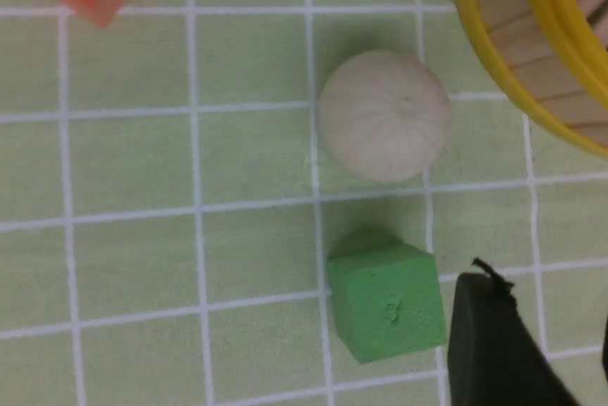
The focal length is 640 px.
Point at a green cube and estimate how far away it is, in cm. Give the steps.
Position in the image: (384, 279)
Opposite edges: (376, 246), (397, 355)
Size in pixels = √((397 - 376)² + (355 - 246)²) = 111 px
Actual size ≈ 4.5 cm
Distance from the camera = focal length × actual size / size in pixels = 640 × 4.5 / 111 = 25.9 cm
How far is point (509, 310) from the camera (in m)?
0.100
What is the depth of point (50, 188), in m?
0.249
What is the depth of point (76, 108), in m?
0.251
